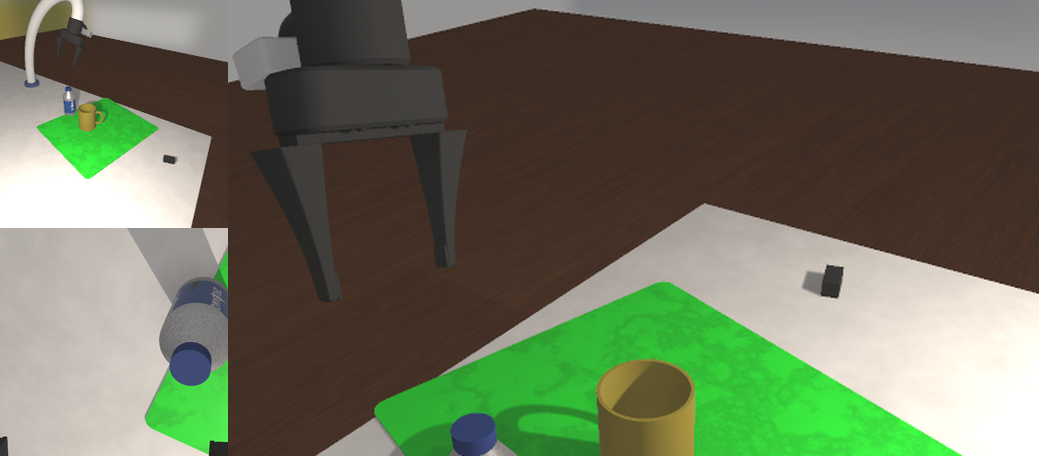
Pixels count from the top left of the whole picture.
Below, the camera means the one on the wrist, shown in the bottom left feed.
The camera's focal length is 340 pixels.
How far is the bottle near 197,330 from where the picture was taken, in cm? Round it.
26cm

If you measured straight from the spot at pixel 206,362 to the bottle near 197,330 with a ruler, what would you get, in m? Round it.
0.03m

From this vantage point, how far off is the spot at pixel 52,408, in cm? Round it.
50cm

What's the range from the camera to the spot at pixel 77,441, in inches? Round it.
20in

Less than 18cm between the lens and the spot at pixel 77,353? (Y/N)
N

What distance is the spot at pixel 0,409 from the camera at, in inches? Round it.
21in

